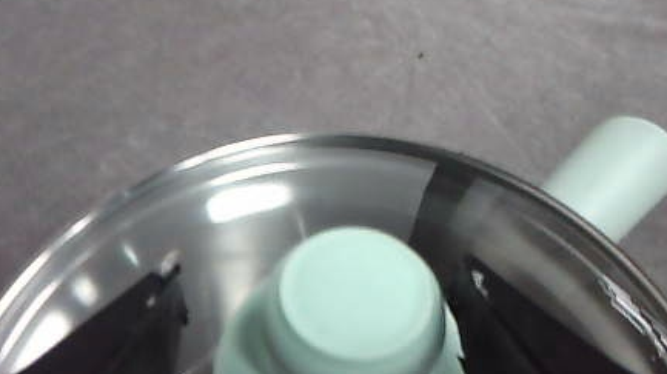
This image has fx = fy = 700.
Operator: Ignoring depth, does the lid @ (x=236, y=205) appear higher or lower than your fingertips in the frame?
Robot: Higher.
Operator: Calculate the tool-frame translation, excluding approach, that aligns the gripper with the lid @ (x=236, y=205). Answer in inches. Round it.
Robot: 1 in left / 1 in down.
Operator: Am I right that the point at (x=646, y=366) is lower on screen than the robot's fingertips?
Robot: Yes.
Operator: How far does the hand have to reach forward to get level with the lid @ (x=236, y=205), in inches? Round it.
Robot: 3 in.
